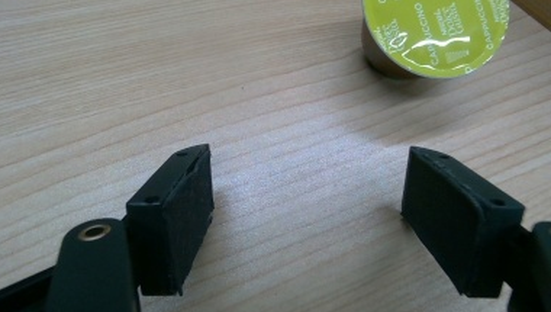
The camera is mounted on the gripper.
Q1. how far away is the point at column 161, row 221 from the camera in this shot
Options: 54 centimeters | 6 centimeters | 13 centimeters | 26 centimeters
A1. 6 centimeters

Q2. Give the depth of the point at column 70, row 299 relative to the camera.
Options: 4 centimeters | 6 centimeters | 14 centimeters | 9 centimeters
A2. 4 centimeters

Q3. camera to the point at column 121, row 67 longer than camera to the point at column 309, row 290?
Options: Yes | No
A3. Yes

